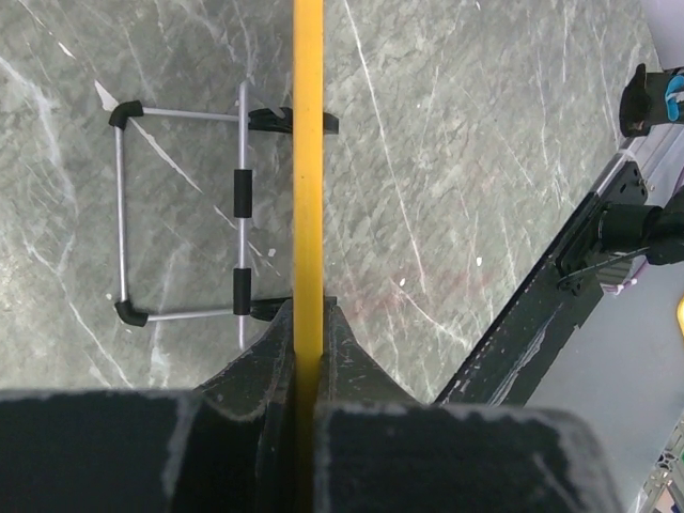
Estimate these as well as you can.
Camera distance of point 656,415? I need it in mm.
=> Measured from the camera, point 656,415 is 769mm away.
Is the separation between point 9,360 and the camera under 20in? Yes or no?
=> yes
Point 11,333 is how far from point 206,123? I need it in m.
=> The distance separating point 206,123 and point 11,333 is roughly 0.199m.
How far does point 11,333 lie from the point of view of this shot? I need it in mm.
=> Measured from the camera, point 11,333 is 302mm away.
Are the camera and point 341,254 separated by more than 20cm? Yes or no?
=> yes
